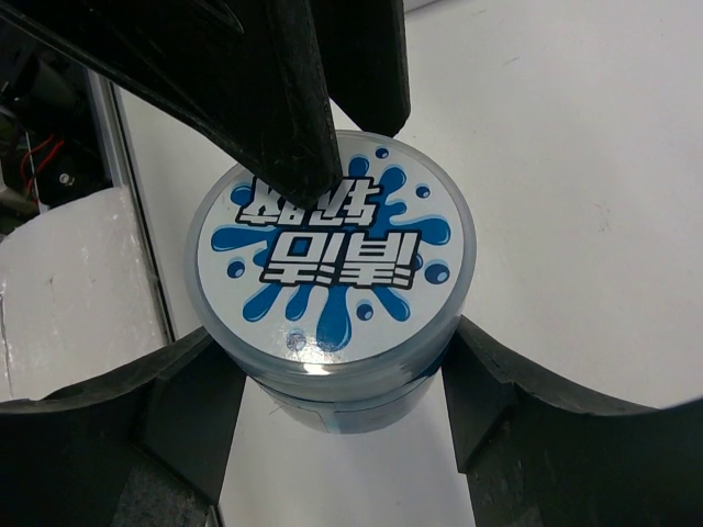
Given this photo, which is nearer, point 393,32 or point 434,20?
point 393,32

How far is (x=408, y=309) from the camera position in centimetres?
8.2

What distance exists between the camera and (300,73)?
78 mm

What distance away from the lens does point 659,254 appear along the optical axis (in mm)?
355

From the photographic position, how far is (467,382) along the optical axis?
10.4cm

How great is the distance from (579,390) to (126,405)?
3.06 inches

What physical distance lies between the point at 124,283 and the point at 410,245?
0.371 m

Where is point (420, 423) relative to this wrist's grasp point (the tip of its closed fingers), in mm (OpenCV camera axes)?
(53, 110, 192)

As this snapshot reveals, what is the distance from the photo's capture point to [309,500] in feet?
1.101

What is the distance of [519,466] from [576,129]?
391 millimetres

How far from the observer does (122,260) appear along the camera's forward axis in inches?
15.37

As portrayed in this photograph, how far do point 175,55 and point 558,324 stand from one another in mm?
344

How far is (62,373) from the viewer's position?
0.372 meters

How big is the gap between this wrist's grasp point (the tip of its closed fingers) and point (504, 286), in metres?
0.246

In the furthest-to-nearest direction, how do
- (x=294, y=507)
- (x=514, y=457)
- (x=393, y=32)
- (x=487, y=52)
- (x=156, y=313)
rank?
(x=487, y=52) → (x=156, y=313) → (x=294, y=507) → (x=393, y=32) → (x=514, y=457)

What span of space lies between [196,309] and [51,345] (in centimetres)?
38.5

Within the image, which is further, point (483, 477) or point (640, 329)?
point (640, 329)

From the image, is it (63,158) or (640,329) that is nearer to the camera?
(640,329)

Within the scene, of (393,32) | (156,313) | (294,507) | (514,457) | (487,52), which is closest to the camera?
(514,457)

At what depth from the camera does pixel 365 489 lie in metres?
0.334

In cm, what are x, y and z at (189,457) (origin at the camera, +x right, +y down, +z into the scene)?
(-3.8, 4.3, 9.4)

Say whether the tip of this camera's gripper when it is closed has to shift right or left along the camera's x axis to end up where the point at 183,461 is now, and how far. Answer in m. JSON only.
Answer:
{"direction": "left", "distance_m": 0.032}

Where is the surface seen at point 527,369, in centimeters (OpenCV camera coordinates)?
(3.5, 2.3, 8.9)

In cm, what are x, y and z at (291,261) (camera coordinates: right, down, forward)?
(-1.4, 0.0, 8.9)

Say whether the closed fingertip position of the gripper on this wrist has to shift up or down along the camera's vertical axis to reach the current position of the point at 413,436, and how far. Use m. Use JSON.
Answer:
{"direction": "down", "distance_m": 0.120}

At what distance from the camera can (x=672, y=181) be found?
0.368 metres

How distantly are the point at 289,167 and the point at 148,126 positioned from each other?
16.21 inches
